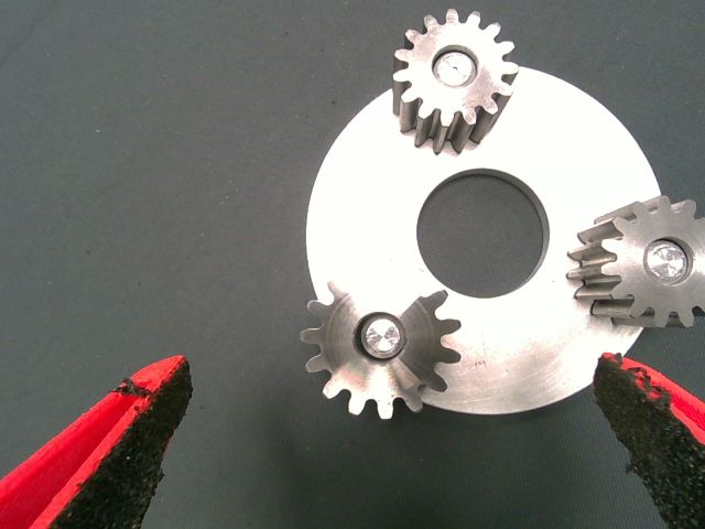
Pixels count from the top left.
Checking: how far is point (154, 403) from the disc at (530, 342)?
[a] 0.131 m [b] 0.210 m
[a] 0.131 m
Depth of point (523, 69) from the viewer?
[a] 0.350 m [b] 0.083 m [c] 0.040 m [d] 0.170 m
[d] 0.170 m
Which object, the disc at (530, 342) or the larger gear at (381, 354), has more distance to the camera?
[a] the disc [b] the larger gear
[a] the disc
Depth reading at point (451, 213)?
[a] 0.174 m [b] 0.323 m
[a] 0.174 m
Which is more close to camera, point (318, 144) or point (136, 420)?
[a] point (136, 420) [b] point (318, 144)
[a] point (136, 420)
